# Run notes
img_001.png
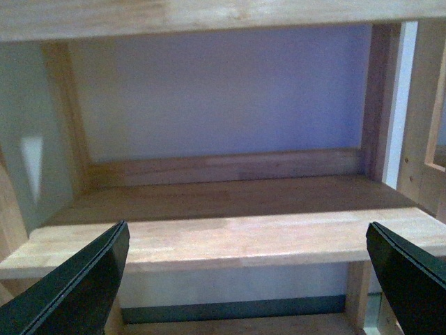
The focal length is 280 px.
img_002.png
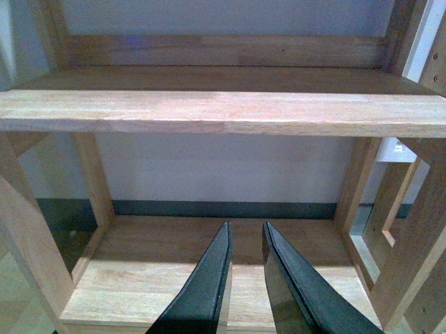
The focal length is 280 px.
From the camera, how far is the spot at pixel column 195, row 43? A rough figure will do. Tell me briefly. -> Approximately 529 millimetres.
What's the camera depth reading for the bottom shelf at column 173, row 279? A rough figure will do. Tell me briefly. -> Close to 608 millimetres.
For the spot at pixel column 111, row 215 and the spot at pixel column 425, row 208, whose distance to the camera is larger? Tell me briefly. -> The spot at pixel column 111, row 215 is farther.
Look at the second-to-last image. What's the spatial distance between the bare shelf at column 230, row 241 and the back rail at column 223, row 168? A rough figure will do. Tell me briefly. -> It's about 248 millimetres.
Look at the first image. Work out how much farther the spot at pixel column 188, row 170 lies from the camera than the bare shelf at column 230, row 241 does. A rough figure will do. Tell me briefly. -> About 225 millimetres further away.
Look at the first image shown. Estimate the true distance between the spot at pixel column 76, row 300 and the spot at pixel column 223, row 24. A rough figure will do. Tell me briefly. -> That's roughly 268 millimetres.
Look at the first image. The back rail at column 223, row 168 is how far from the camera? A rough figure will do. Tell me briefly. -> About 617 millimetres.
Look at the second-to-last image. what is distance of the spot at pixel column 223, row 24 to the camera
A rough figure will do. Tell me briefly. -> Approximately 269 millimetres.
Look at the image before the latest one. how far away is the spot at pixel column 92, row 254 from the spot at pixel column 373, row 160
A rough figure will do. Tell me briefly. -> About 626 millimetres.
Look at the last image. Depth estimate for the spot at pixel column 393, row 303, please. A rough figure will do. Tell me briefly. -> It's 477 millimetres away.
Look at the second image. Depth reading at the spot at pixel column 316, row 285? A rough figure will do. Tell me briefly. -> It's roughly 69 millimetres from the lens.
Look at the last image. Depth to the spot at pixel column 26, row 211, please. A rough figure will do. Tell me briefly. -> It's about 420 millimetres away.
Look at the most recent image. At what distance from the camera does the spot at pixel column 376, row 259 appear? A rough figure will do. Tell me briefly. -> That's 668 millimetres.
